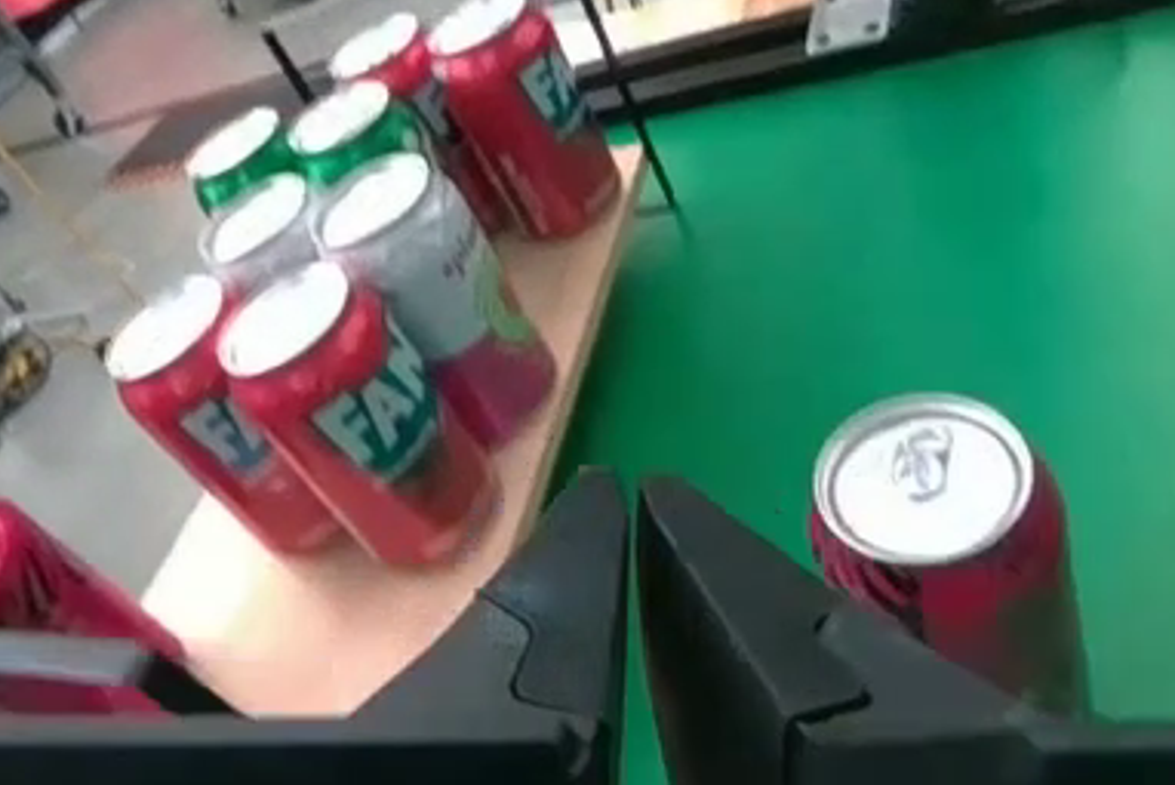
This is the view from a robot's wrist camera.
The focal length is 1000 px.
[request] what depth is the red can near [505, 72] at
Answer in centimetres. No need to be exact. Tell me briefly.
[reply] I'd say 47 cm.
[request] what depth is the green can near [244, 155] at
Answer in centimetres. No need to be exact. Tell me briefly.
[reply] I'd say 49 cm.
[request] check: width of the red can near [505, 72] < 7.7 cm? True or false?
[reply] True.
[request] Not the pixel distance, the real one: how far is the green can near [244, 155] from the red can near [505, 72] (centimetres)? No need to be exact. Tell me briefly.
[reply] Around 13 cm.
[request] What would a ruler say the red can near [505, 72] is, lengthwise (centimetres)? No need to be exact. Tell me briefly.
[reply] Around 13 cm, longest side.
